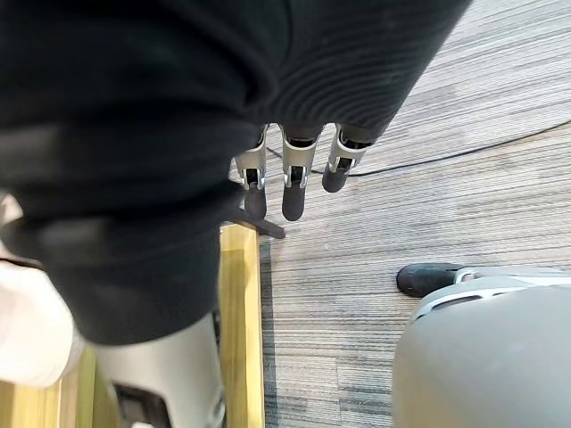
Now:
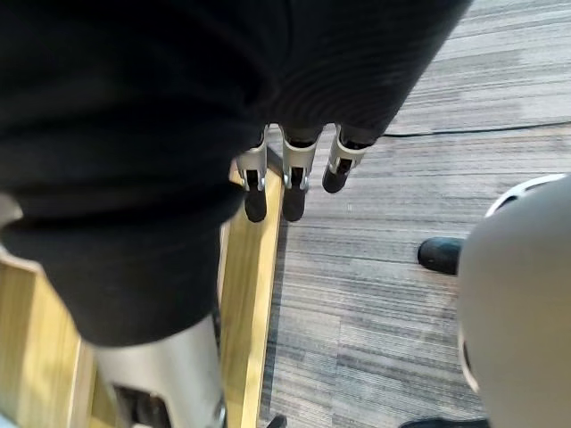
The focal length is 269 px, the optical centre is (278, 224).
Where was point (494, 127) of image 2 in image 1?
[442, 156]
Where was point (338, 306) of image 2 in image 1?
[331, 347]
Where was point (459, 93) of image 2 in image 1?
[407, 129]
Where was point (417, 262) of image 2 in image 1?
[398, 291]
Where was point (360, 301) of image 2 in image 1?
[352, 339]
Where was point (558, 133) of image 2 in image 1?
[503, 152]
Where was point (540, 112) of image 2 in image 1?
[480, 137]
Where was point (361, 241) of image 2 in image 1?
[343, 277]
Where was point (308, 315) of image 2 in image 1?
[303, 360]
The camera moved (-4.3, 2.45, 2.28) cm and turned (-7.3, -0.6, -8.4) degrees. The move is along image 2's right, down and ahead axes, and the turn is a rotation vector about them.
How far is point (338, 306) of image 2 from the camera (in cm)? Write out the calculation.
Same point in image 1: (331, 347)
Lens distortion: small
Without the rotation = (331, 347) rotated by (7.3, 0.6, 8.4) degrees = (316, 314)
Disparity in x = 316 - 338 = -22 px
Pixels from centre = 316 - 278 = 38 px
Depth = (focal length × move right - pixels from centre × move ahead) / disparity = (269 × (-4.3) - 38 × 2.28) / (-22) = (-1156.7 - 86.64) / (-22) = -1243.34 / (-22) = 56.5 cm
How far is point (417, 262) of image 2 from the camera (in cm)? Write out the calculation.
Same point in image 1: (398, 291)
Lens distortion: small
Without the rotation = (398, 291) rotated by (7.3, 0.6, 8.4) degrees = (390, 272)
Disparity in x = 390 - 417 = -27 px
Pixels from centre = 390 - 278 = 112 px
Depth = (focal length × move right - pixels from centre × move ahead) / disparity = (269 × (-4.3) - 112 × 2.28) / (-27) = (-1156.7 - 255.36) / (-27) = -1412.06 / (-27) = 52.3 cm
